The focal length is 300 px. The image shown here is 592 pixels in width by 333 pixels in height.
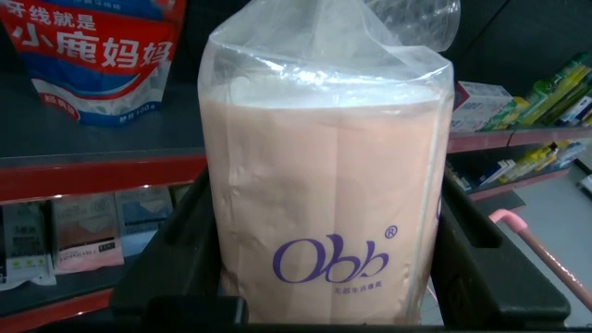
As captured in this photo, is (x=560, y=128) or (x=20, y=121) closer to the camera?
(x=20, y=121)

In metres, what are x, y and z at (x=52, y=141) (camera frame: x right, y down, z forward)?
(-0.259, -0.026, 0.321)

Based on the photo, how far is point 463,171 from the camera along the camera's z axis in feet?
4.363

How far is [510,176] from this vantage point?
1384mm

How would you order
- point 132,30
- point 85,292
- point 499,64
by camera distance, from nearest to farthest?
point 132,30 → point 85,292 → point 499,64

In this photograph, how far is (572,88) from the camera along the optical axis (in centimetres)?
91.8

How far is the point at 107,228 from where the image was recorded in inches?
24.28

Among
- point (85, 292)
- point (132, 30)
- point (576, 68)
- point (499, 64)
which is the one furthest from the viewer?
point (499, 64)

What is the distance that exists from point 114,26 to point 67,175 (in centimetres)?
16.0

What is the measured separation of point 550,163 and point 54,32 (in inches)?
76.88

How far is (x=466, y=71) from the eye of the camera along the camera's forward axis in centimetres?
104.2

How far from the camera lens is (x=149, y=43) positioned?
30.8 centimetres

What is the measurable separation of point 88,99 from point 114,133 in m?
0.045

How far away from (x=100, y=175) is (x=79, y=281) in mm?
394

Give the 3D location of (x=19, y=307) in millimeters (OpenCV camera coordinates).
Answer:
(-498, 256, 547)

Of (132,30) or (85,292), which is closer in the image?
(132,30)

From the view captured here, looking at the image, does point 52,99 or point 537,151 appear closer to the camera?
point 52,99

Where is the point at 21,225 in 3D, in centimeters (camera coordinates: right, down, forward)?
(-51.8, 11.1, 57.1)

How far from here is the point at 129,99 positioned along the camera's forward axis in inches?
13.55

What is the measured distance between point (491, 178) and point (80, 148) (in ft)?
4.782

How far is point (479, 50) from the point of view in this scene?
3.279ft

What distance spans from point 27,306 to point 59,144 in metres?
0.432

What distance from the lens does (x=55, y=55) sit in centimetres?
29.0
